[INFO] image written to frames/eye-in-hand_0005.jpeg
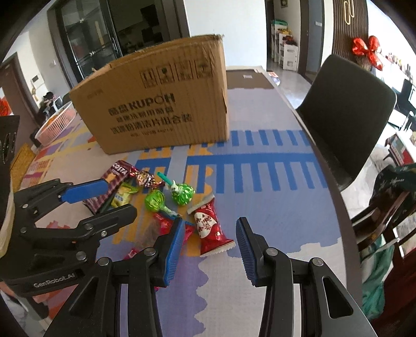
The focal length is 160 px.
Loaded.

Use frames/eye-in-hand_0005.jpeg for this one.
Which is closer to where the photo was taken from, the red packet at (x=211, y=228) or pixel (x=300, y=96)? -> The red packet at (x=211, y=228).
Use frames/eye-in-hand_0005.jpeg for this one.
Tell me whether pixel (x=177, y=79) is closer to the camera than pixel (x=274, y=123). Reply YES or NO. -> YES.
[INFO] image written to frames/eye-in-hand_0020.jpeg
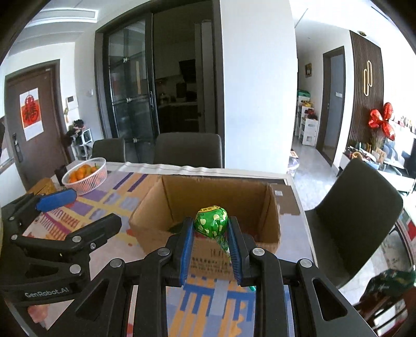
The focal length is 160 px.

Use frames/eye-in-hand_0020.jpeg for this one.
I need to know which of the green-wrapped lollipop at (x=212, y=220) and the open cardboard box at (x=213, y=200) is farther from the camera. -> The open cardboard box.
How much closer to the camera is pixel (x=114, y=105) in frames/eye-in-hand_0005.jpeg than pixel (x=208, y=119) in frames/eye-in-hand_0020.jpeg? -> 134.1 cm.
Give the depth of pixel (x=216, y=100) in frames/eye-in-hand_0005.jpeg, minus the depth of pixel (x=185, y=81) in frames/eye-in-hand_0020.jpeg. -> -288.9 cm.
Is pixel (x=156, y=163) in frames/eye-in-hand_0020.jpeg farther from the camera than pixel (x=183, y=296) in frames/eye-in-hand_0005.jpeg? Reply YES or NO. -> YES.
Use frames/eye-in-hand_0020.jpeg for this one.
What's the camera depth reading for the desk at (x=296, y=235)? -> About 35.5 cm.
